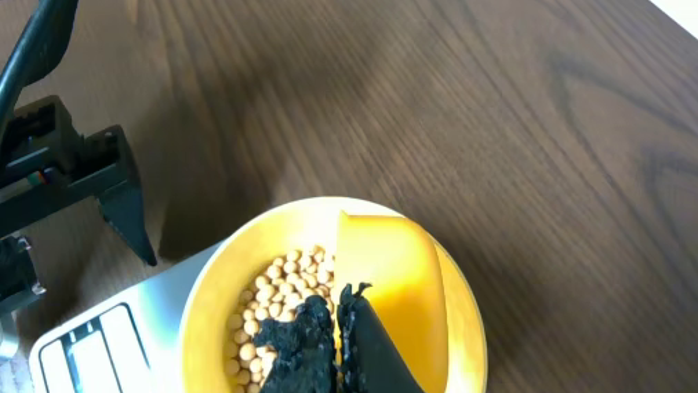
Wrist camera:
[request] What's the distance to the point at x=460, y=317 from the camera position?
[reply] about 7.2 in
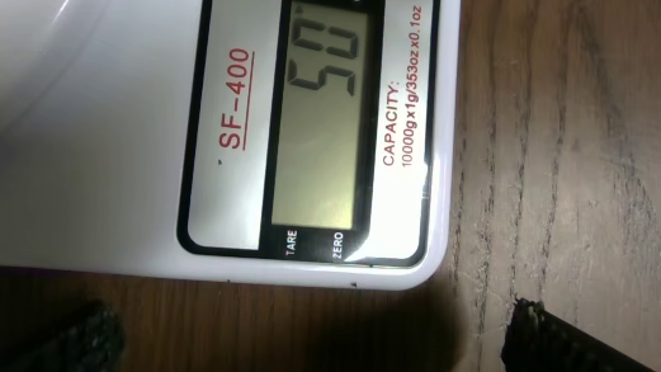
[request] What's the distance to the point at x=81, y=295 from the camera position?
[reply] about 4.1 in
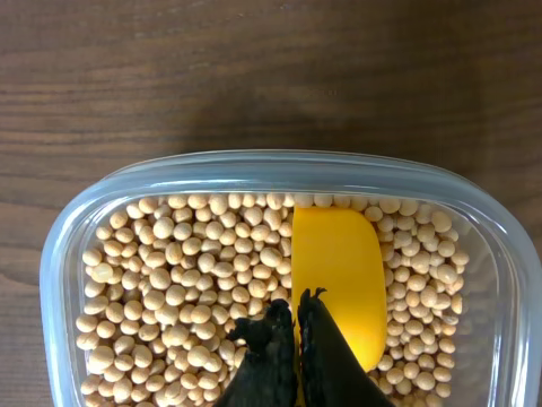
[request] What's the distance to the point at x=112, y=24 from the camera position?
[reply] about 7.1 in
